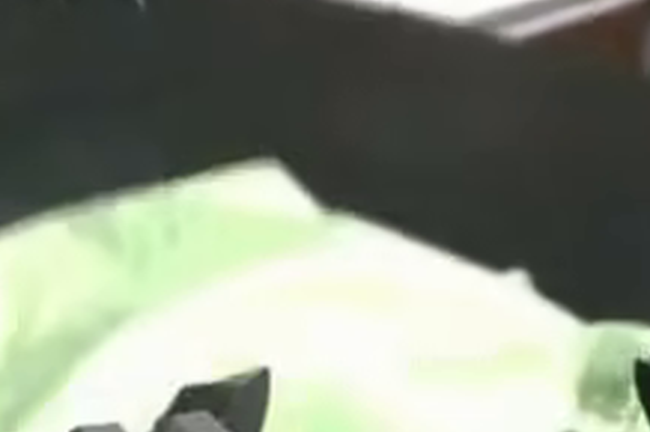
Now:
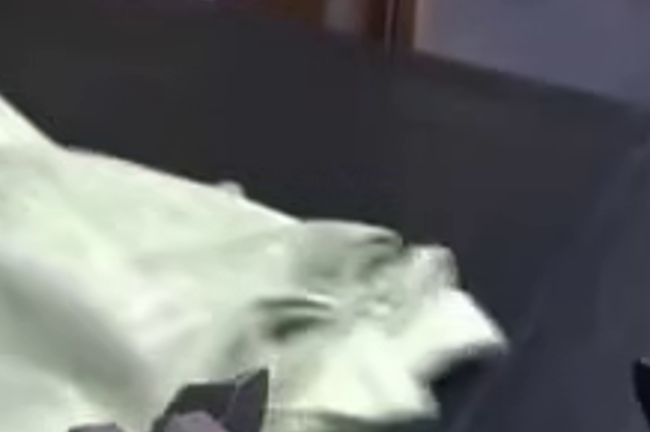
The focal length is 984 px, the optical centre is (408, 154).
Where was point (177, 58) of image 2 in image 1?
[486, 107]
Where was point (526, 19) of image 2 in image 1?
out of view
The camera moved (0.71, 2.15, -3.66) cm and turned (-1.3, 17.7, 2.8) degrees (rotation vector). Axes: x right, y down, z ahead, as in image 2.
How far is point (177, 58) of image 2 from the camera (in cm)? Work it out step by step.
Same point in image 1: (486, 107)
Lens distortion: small
Without the rotation = (486, 107) rotated by (1.3, -17.7, -2.8) degrees = (175, 87)
Disparity in y = 87 - 58 = 29 px
Pixels from centre = 87 - 154 = -67 px
Depth = (focal length * move down - pixels from centre * move ahead) / disparity = (984 * 2.15 - (-67) * (-3.66)) / 29 = (2115.6 - 245.22) / 29 = 1870.38 / 29 = 64.5 cm
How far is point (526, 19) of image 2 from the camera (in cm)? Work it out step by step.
Same point in image 1: out of view, so can't triangulate
Estimated depth ~ 394.9 cm
